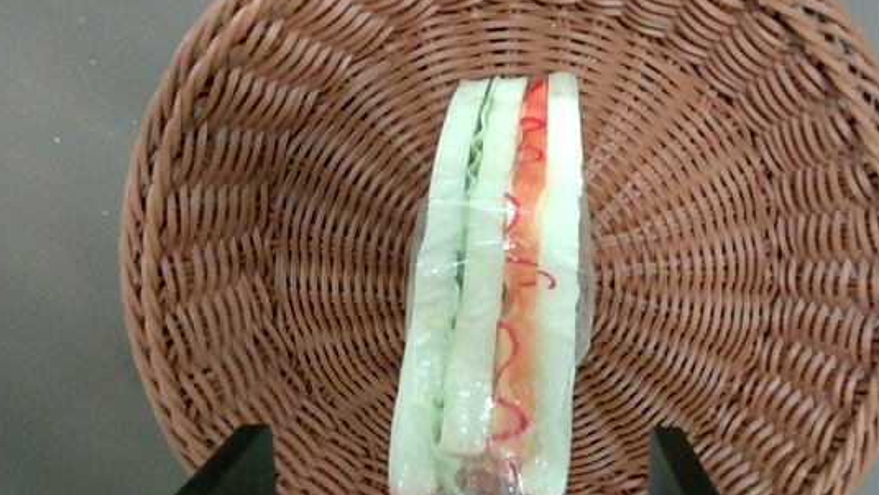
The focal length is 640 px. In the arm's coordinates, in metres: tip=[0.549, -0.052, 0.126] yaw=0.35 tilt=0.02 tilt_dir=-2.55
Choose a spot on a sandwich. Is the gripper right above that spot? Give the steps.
Sandwich: at (493, 306)
Going straight down, the gripper lands at: (466, 436)
Gap right in the image: about 0.006 m
Gap up in the image: about 0.027 m
Image right, in the arm's axes = (cos(yaw), sin(yaw)) = (cos(0.35), sin(0.35)) = (0.939, 0.343)
Image up, in the arm's axes = (-sin(yaw), cos(yaw)) = (-0.343, 0.939)
Move = gap right * image right + gap up * image up = 0.006 * (0.939, 0.343) + 0.027 * (-0.343, 0.939) = (-0.004, 0.027) m
New position = tip + move = (0.549, -0.052) + (-0.004, 0.027) = (0.545, -0.025) m
Distance to move = sqrt((-0.004)^2 + 0.027^2) = 0.027 m
Lined up (within 0.02 m)? 0.027 >= 0.02, so no
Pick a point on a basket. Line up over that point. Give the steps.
Basket: at (756, 191)
Going straight down, the gripper lands at: (466, 436)
Gap right in the image: about 0.110 m
Gap up in the image: about 0.050 m
Image right, in the arm's axes = (cos(yaw), sin(yaw)) = (cos(0.35), sin(0.35)) = (0.939, 0.343)
Image up, in the arm's axes = (-sin(yaw), cos(yaw)) = (-0.343, 0.939)
Move = gap right * image right + gap up * image up = 0.110 * (0.939, 0.343) + 0.050 * (-0.343, 0.939) = (0.086, 0.085) m
New position = tip + move = (0.549, -0.052) + (0.086, 0.085) = (0.635, 0.033) m
Distance to move = sqrt(0.086^2 + 0.085^2) = 0.121 m
Lined up to begin with (within 0.02 m)? 0.121 >= 0.02, so no
